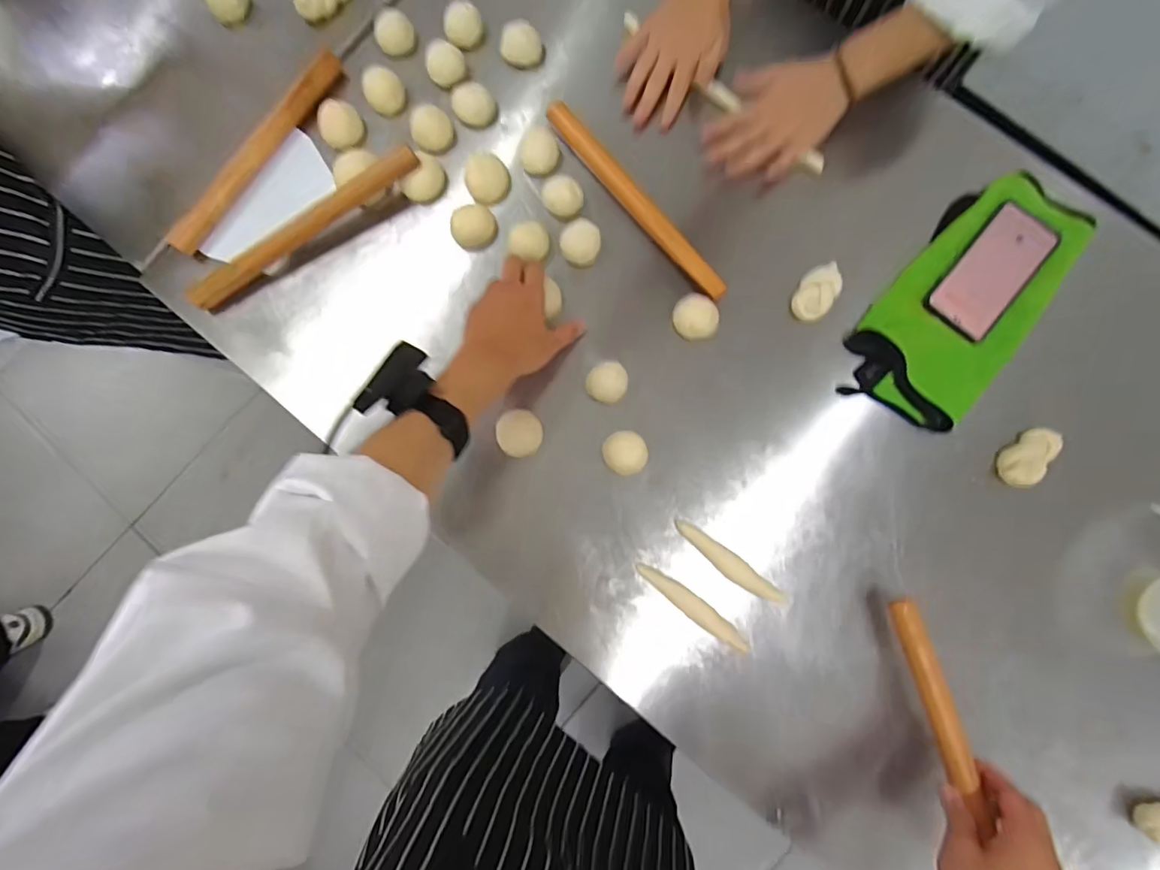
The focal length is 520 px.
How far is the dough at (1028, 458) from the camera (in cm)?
56.1
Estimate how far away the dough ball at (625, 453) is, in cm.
58.5
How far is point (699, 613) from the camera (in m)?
0.566
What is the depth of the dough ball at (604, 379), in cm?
59.0
